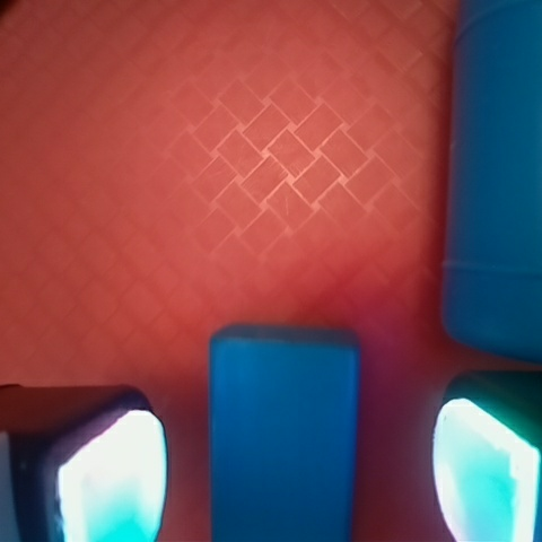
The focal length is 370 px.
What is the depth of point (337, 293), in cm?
9.3
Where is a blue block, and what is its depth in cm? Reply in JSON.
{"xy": [283, 383], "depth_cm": 6.8}
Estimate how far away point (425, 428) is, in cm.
9.3
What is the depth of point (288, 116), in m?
0.091
